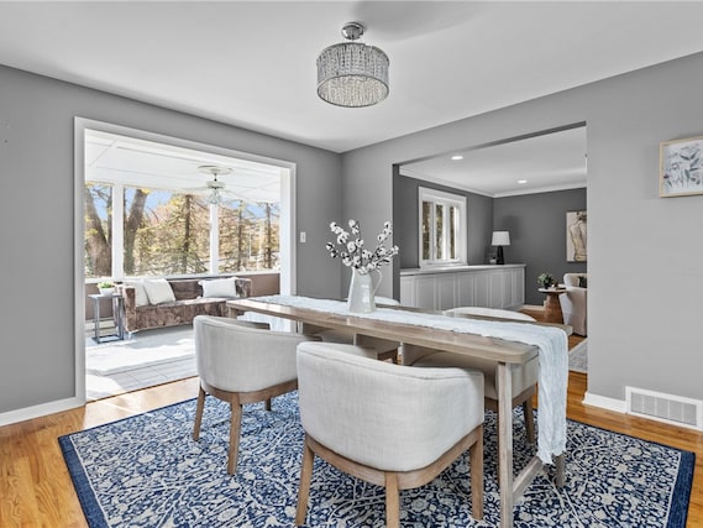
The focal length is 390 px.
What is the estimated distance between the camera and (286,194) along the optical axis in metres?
4.31

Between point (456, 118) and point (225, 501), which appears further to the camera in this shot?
point (456, 118)

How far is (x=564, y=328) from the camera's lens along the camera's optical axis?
1.84 meters

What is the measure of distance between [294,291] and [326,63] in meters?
2.68

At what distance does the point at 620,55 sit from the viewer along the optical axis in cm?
243

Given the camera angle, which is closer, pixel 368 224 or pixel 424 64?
pixel 424 64

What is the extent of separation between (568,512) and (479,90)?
2.71m

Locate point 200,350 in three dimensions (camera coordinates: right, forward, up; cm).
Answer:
(-80, 208, -46)

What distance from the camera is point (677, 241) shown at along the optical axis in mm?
2483

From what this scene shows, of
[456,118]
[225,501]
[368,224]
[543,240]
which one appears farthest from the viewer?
[543,240]

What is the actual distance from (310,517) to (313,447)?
38cm

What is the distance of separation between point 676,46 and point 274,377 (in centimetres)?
304

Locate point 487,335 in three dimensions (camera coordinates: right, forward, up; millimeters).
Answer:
(573, 1637, -302)

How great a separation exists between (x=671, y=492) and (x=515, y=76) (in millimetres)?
2555

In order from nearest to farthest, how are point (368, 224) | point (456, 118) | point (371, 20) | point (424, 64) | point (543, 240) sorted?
point (371, 20) < point (424, 64) < point (456, 118) < point (368, 224) < point (543, 240)

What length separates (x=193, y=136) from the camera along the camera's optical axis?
3.47m

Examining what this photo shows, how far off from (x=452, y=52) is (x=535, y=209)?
5.70m

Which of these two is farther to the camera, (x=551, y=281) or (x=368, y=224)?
(x=551, y=281)

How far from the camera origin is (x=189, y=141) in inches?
135

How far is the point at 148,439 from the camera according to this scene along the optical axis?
7.62 ft

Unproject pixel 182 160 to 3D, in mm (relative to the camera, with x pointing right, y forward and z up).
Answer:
(-2258, 5210, 1385)

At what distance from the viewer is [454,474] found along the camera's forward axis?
6.34 ft

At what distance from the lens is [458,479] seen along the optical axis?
1.89 metres
